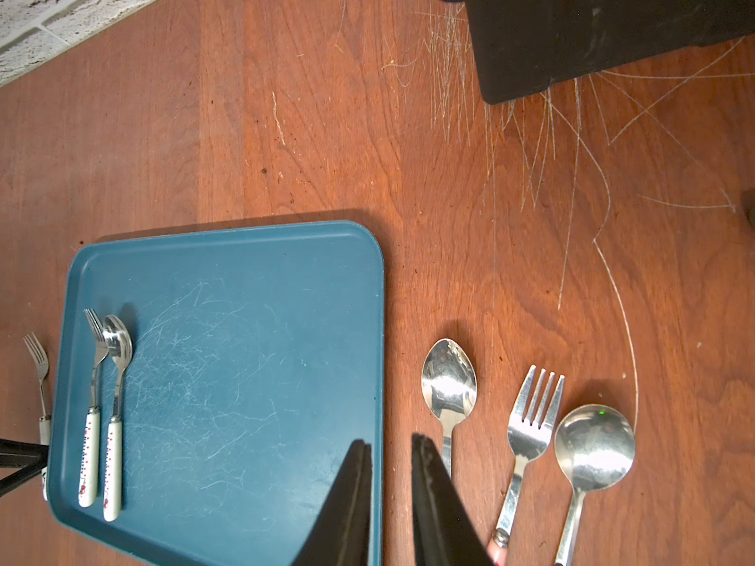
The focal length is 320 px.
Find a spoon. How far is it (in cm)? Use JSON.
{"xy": [448, 374], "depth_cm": 19.7}
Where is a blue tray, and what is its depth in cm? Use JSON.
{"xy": [250, 311], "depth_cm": 26.8}
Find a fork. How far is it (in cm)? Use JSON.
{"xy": [530, 429], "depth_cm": 18.7}
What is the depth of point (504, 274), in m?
0.203
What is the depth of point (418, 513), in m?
0.072
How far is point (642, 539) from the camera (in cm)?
16.7
